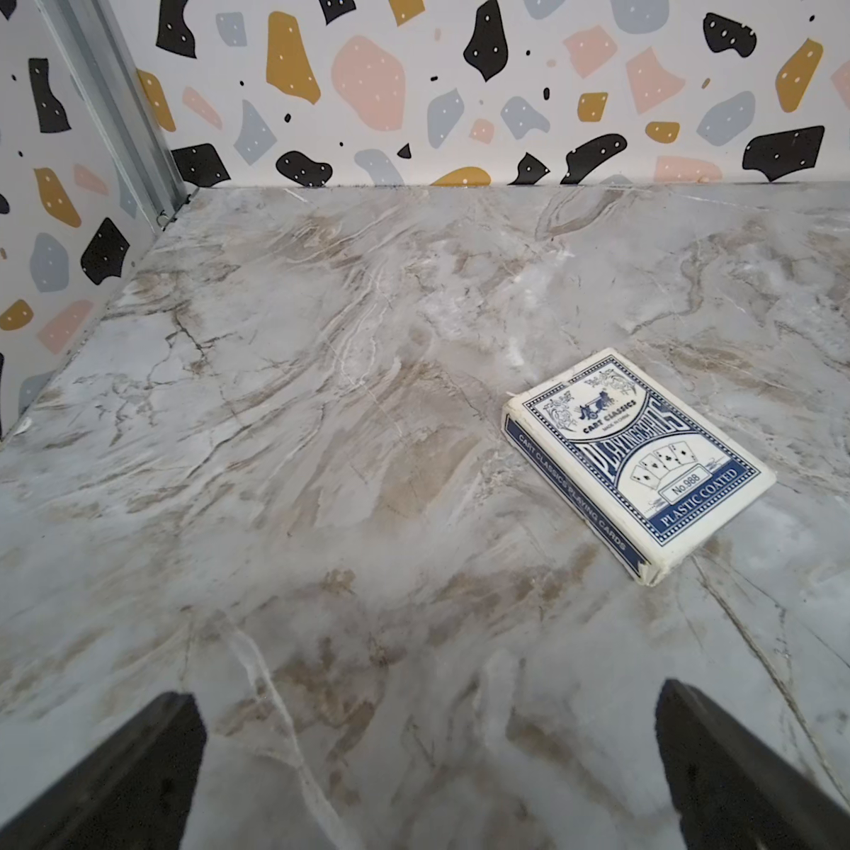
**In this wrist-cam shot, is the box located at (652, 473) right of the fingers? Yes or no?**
yes

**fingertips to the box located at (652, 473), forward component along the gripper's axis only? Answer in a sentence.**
Looking down the gripper's axis, the fingertips are behind the box located at (652, 473) by 10.2 centimeters.

